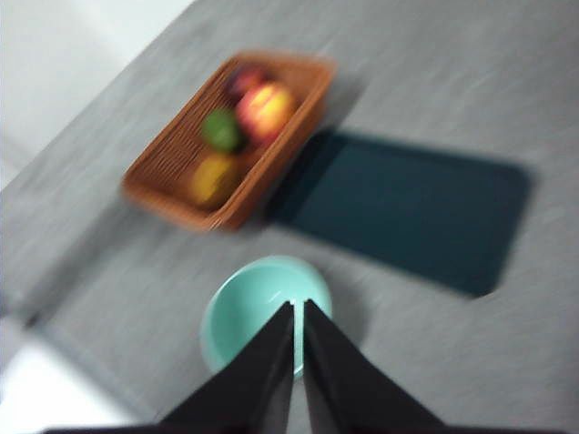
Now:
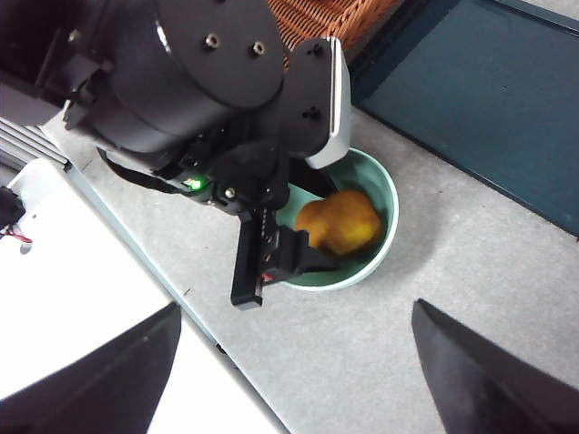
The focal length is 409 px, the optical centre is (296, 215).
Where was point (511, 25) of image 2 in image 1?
[383, 152]
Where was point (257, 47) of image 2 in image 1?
moved
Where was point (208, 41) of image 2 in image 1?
moved
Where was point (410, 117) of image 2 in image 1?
[326, 229]
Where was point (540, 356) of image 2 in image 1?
[470, 400]
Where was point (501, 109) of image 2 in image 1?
[390, 211]
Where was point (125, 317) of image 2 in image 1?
out of view
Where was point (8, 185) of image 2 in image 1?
out of view
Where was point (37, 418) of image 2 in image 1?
on the gripper
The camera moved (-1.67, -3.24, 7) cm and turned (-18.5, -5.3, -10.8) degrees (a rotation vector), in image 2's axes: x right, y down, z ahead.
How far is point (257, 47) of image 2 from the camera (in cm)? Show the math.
Match in image 1: it moved, so can't triangulate
Depth by eye ~ 15.9 cm
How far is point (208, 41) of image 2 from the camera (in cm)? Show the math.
Match in image 1: it moved, so can't triangulate
Depth by eye ~ 14.1 cm
